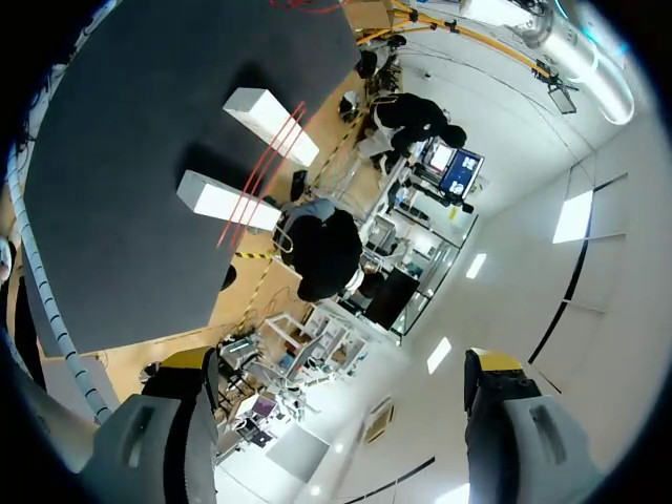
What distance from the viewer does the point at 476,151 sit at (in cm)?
290.1

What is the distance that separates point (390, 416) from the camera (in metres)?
3.164

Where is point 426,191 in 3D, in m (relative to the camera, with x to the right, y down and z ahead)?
(1.324, -1.023, 3.175)

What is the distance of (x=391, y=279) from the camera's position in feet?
7.602

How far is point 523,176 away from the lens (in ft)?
8.265

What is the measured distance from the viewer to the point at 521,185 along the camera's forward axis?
2.750 m

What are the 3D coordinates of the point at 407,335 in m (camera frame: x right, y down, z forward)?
(1.832, 2.174, 5.696)

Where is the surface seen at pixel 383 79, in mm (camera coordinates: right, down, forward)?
(495, -2105, 1961)

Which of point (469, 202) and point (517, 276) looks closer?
point (517, 276)

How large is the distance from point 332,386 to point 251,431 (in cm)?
228.0

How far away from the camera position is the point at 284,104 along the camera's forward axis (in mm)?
490

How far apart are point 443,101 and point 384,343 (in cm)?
480.1

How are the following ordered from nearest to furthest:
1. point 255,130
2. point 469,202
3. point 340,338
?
point 255,130 → point 340,338 → point 469,202

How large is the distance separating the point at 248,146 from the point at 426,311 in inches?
249.63

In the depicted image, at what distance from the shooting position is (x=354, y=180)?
3.150 meters

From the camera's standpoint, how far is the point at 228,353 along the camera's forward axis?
2189mm

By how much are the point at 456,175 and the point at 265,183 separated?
2.278 meters

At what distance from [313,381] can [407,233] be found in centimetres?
482.1

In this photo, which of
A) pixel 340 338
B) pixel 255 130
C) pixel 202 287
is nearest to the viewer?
pixel 255 130

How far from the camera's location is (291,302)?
3593mm

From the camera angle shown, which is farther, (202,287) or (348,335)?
(348,335)

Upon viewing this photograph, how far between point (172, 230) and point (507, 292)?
3.280 meters

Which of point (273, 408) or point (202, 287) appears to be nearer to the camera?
point (202, 287)
